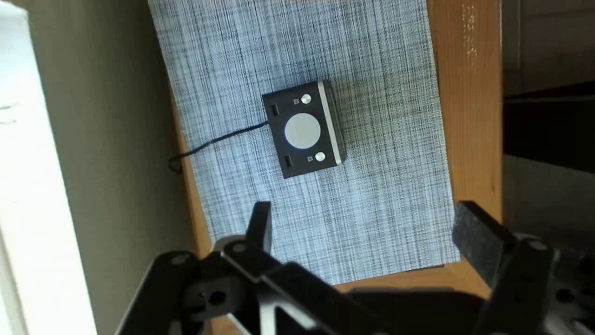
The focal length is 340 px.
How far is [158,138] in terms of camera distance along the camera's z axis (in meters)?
0.456

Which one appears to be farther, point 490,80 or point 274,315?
point 490,80

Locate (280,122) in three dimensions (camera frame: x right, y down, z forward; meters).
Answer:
(-0.020, -0.051, 0.370)

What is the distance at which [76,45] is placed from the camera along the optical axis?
0.382 meters

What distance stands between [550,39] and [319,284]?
134.6cm

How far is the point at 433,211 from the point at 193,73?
0.356m

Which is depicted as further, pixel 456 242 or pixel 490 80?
pixel 490 80

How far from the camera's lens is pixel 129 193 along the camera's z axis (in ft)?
1.460

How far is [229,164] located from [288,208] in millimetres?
97

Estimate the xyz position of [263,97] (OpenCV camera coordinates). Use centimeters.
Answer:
(-3.8, -7.8, 36.8)

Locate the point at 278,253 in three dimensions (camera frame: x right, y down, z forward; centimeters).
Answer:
(-2.8, 11.5, 46.4)

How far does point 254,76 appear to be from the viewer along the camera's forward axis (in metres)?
0.425

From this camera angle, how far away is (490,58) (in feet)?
1.377

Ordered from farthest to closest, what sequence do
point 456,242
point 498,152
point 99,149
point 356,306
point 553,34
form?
point 553,34 → point 498,152 → point 99,149 → point 456,242 → point 356,306

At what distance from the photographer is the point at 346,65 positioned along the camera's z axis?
0.422m

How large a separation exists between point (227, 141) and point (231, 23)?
145 mm

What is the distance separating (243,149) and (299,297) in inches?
14.43

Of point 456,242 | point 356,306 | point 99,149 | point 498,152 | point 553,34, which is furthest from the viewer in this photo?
point 553,34

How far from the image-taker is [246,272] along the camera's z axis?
101 millimetres

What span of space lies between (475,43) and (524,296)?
413mm

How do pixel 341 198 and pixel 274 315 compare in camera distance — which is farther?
pixel 341 198

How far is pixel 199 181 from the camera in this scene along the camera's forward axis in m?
0.446

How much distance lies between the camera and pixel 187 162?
44.4cm
